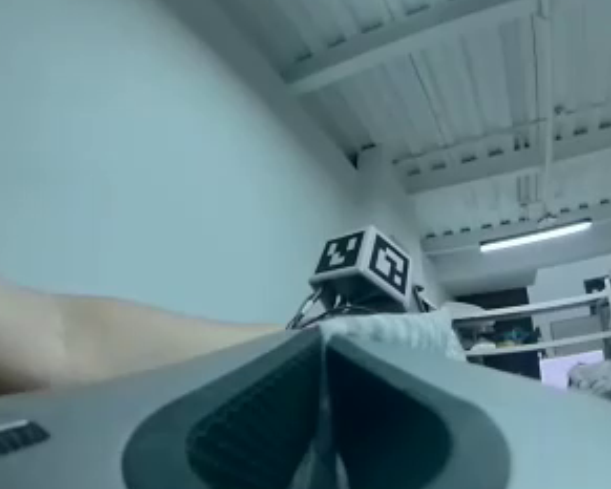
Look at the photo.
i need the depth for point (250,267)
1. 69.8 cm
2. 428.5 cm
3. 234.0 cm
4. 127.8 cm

4. 127.8 cm

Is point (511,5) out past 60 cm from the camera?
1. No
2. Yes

2. Yes

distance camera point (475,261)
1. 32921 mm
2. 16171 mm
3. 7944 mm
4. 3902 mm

4. 3902 mm

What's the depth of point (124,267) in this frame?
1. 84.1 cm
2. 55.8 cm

1. 84.1 cm

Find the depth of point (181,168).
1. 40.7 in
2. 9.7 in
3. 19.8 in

1. 40.7 in

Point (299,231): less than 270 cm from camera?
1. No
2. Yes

2. Yes

